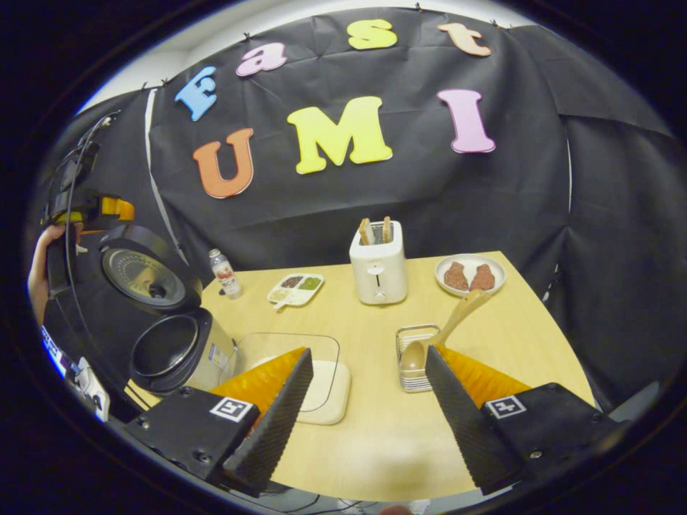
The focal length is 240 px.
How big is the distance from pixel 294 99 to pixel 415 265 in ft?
2.81

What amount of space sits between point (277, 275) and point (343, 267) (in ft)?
0.85

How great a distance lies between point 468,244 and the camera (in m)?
0.80

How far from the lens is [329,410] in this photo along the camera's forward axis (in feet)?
0.99

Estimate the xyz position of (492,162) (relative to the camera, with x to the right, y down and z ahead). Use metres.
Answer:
(0.524, -0.395, 0.641)

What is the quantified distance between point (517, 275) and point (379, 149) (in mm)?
654

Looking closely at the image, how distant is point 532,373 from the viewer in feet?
0.87

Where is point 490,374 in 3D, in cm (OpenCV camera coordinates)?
(7.3, 6.8, 8.6)

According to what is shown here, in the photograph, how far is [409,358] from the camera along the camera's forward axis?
331mm

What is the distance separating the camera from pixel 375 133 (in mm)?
713

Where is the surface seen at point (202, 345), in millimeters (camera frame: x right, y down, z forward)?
(-245, 164, 313)

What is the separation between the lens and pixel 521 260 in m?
0.76

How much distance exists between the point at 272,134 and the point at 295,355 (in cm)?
92.2

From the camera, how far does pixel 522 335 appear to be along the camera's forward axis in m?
0.36

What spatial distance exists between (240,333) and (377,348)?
37.7cm

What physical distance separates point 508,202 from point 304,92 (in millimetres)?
923

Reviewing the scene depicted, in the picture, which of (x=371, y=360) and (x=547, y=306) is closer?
(x=371, y=360)

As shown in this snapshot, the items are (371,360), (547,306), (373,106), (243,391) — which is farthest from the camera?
(547,306)

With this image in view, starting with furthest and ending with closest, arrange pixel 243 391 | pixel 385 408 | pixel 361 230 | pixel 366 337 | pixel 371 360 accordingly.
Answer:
pixel 361 230 > pixel 366 337 > pixel 371 360 > pixel 385 408 > pixel 243 391

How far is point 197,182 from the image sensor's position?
834 mm

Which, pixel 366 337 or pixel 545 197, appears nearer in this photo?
pixel 366 337

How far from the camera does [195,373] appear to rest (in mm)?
266
